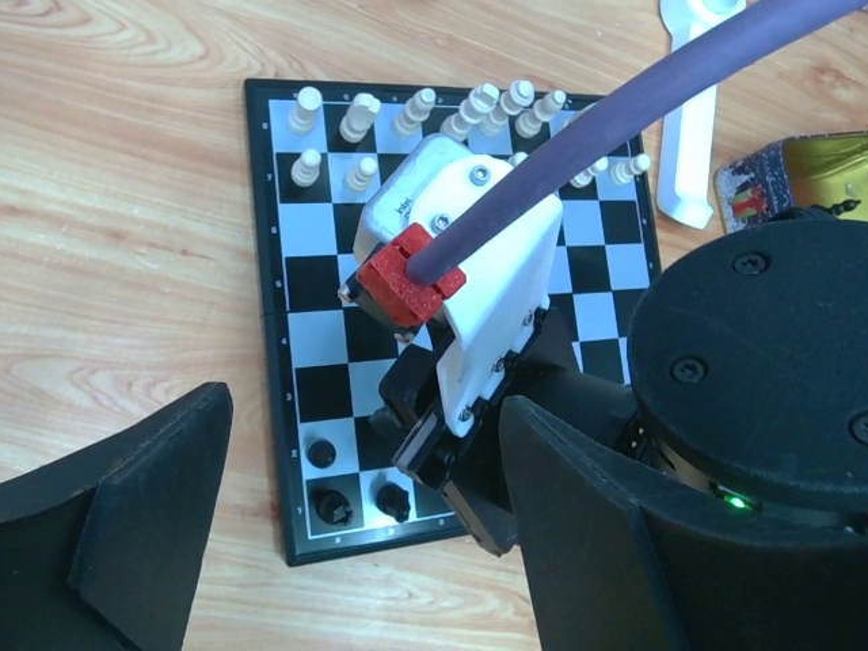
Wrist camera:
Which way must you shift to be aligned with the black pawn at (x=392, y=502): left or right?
right

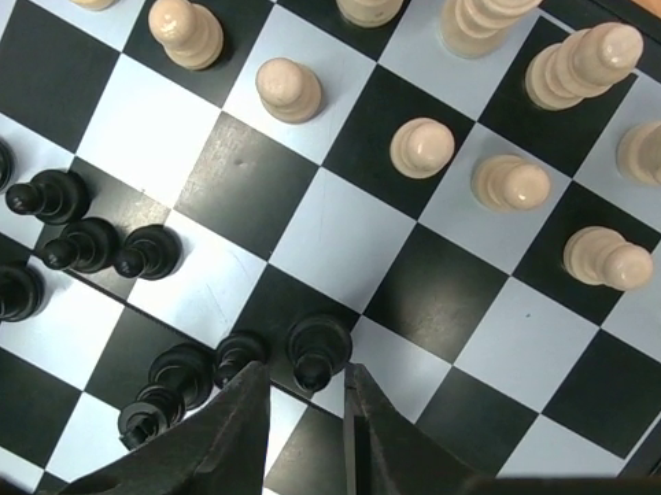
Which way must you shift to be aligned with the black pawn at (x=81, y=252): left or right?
left

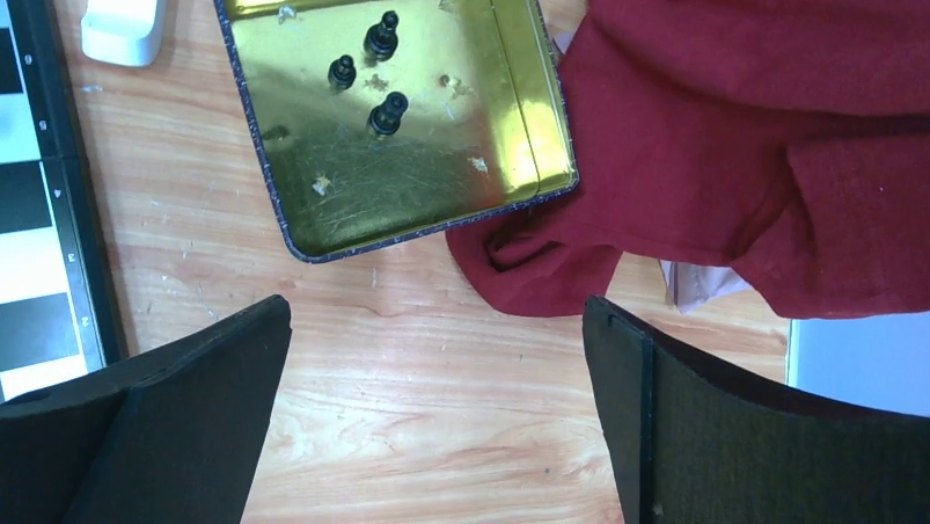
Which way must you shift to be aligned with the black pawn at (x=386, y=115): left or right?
left

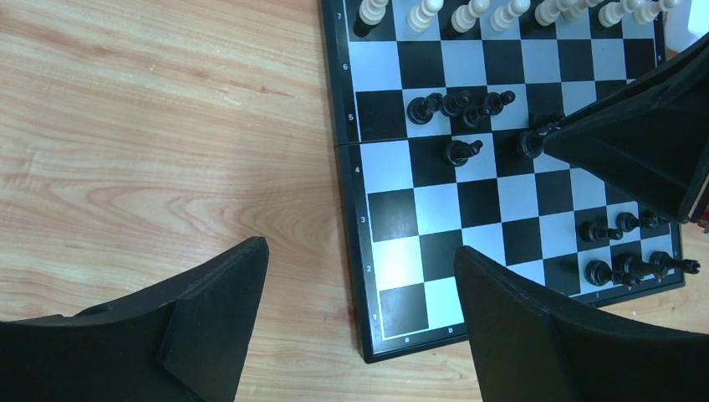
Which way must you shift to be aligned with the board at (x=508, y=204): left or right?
right

